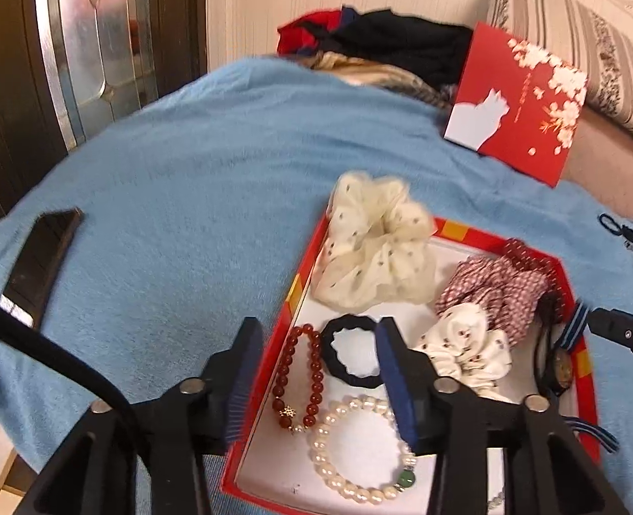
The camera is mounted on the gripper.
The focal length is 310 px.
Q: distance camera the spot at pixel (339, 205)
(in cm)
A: The range from the camera to the spot at pixel (339, 205) is 26.2 centimetres.
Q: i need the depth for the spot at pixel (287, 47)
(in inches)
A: The depth of the spot at pixel (287, 47) is 29.8 inches.
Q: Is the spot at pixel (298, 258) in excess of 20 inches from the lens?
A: no
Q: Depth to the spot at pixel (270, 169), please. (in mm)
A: Looking through the camera, the spot at pixel (270, 169) is about 363 millimetres away.
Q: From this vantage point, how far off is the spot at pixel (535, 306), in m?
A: The camera sees the spot at pixel (535, 306) at a depth of 0.202 metres.
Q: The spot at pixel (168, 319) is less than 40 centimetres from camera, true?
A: yes
